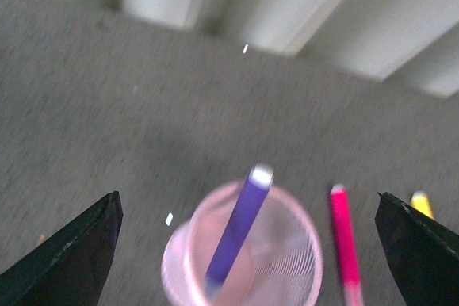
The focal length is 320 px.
the purple pen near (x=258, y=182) ahead of fingertips along the tool axis ... 2.6 in
gripper lateral delta to the purple pen ... Right by 0.6 in
